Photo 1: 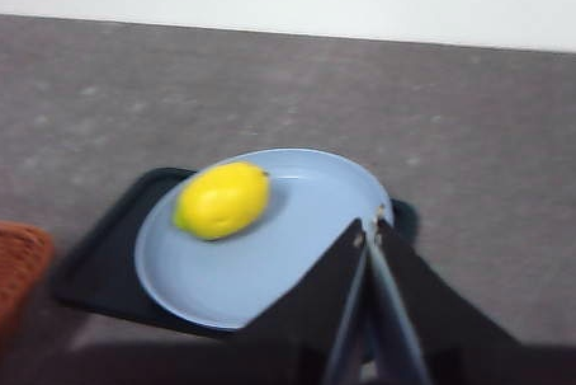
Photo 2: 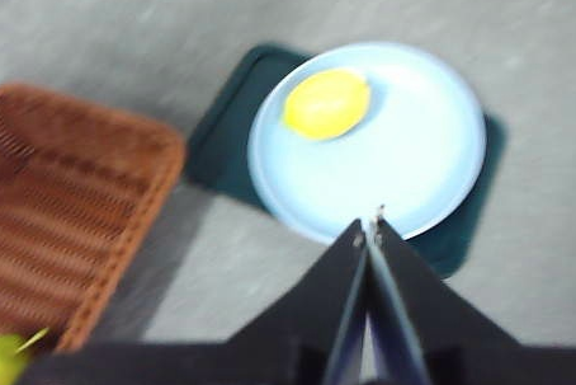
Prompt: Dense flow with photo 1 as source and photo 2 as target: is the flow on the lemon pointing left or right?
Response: right

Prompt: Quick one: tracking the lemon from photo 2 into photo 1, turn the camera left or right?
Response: left

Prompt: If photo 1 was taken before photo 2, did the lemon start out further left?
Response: yes

